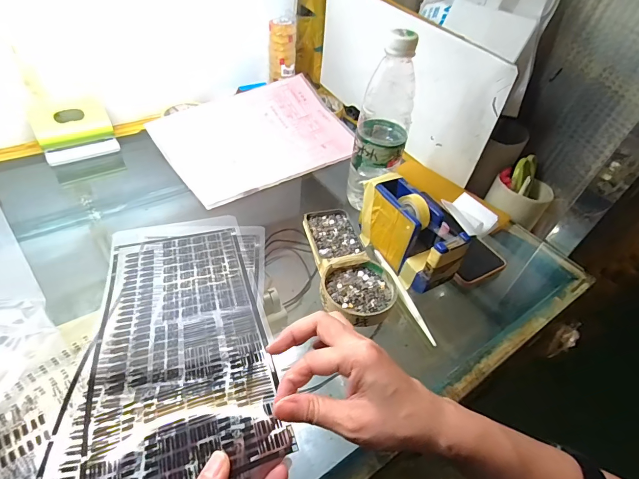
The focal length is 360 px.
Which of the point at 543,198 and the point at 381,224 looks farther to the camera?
the point at 543,198

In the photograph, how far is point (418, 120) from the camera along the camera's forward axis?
599 mm

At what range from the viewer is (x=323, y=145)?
2.110ft

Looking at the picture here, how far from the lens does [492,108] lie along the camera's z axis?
485mm

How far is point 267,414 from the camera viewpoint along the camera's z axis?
0.857 feet

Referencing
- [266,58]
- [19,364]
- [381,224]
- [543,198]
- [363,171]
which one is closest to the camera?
[19,364]

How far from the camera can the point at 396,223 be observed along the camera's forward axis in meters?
0.415

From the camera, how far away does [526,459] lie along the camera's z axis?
258 mm

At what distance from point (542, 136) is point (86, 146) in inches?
27.90

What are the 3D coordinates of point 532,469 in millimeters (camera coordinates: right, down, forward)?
(151, 163, 256)

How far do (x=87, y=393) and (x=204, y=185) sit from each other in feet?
1.057

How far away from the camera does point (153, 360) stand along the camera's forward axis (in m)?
0.298

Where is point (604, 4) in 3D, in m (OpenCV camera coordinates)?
(0.361, -0.298, 0.458)

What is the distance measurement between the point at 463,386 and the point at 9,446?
388 millimetres

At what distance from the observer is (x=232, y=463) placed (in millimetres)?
241

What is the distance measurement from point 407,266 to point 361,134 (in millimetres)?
173

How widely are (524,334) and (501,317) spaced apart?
0.221 metres

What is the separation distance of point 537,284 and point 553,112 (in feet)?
0.846

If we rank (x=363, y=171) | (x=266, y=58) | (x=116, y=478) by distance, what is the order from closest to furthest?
(x=116, y=478), (x=363, y=171), (x=266, y=58)

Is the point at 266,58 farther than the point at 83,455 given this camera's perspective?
Yes

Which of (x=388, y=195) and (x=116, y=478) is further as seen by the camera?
(x=388, y=195)

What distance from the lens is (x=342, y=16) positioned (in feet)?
2.201

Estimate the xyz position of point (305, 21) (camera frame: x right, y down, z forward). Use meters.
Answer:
(-0.029, -0.445, 0.738)
